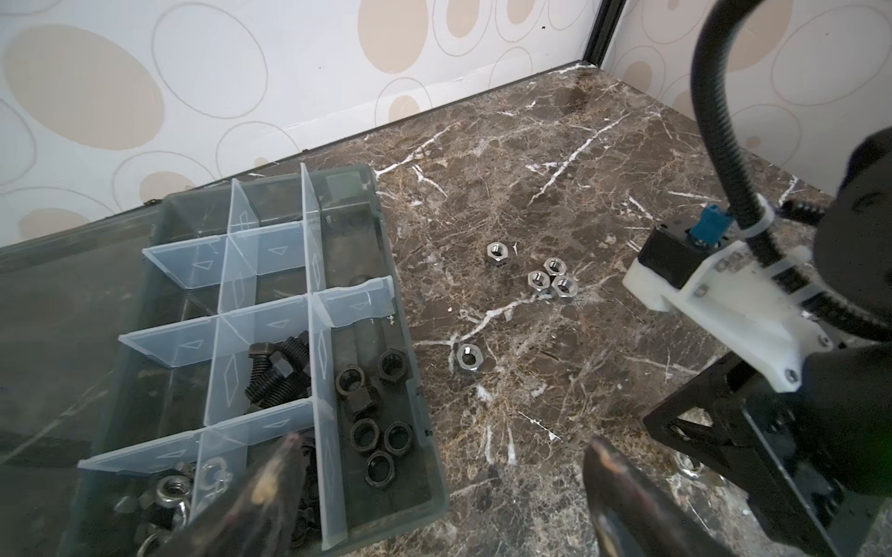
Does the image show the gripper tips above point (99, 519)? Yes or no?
Yes.

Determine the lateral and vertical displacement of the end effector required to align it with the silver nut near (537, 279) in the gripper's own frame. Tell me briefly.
It's 95mm right and 57mm down in the gripper's frame.

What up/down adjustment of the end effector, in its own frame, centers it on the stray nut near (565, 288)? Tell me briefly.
Go 63mm down.

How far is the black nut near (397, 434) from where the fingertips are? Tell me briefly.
150mm, roughly.

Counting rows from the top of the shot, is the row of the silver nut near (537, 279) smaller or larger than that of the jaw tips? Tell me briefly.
The row number is smaller for the silver nut near (537, 279).

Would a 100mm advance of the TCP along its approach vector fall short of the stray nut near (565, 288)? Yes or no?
Yes.

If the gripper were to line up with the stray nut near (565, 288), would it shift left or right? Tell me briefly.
The stray nut near (565, 288)? right.

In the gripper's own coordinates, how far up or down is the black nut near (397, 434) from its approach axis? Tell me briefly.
You'd move 112mm down.

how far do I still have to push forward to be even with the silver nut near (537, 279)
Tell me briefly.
About 216mm along the axis.

